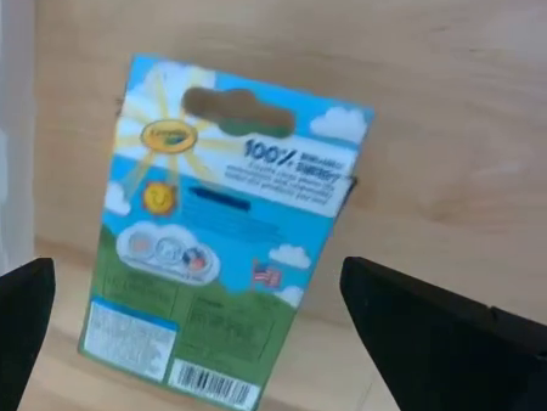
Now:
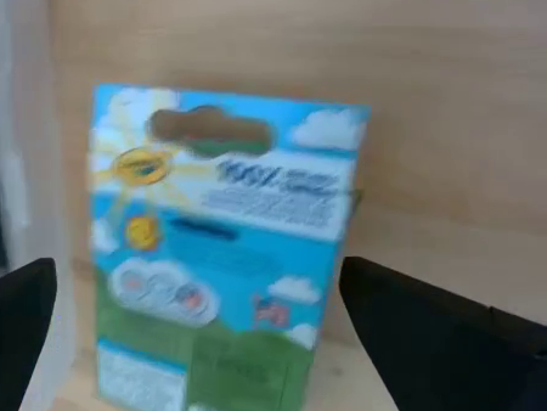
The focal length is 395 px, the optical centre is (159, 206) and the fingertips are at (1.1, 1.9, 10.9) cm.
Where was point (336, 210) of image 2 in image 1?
[336, 192]
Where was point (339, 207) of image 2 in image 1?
[340, 189]
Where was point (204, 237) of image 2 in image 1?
[218, 206]
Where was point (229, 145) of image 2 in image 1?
[255, 126]
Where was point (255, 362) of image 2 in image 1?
[245, 320]
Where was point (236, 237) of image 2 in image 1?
[248, 207]
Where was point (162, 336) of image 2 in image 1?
[161, 295]
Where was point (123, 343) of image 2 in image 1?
[119, 302]
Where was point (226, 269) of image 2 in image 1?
[233, 235]
